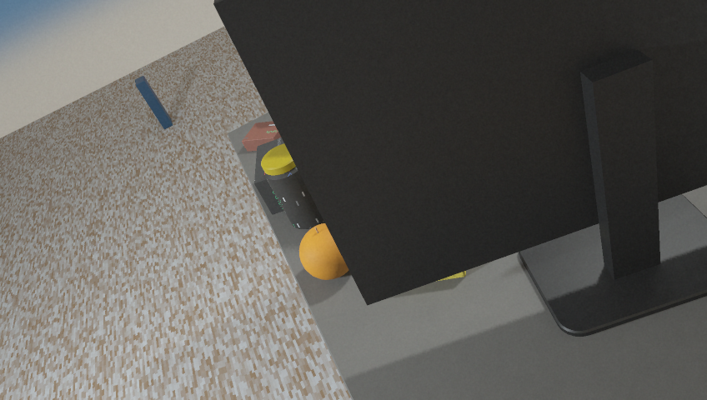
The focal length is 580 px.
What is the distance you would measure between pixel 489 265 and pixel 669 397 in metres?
0.266

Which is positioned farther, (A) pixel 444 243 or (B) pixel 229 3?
(A) pixel 444 243

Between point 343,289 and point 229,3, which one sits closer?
point 229,3

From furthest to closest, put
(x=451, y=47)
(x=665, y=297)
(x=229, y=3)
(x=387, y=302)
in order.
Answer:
(x=387, y=302) > (x=665, y=297) > (x=451, y=47) > (x=229, y=3)

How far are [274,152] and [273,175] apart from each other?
0.044 m

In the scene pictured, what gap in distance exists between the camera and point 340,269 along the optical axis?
82.2 cm

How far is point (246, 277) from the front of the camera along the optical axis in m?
2.395

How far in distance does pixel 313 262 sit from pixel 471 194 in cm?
28.8

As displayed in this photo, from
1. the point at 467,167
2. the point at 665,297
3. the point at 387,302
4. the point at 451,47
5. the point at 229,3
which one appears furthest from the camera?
the point at 387,302

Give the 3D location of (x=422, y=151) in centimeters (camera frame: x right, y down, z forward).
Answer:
(6.8, -4.8, 57.1)

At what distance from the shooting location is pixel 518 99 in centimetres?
55.2

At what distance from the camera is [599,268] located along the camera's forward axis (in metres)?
0.698

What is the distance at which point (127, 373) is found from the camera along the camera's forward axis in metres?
2.201

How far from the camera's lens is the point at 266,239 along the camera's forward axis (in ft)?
8.345

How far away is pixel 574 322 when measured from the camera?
2.147 feet

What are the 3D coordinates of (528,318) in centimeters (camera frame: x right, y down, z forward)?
(20.8, 14.2, 69.2)

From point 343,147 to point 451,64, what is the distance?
0.127 meters

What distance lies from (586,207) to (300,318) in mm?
1590

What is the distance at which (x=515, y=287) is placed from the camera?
0.732 metres

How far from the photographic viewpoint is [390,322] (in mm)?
759

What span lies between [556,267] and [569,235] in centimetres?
5.8

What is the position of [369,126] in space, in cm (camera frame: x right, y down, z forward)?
(1.5, -7.0, 54.7)
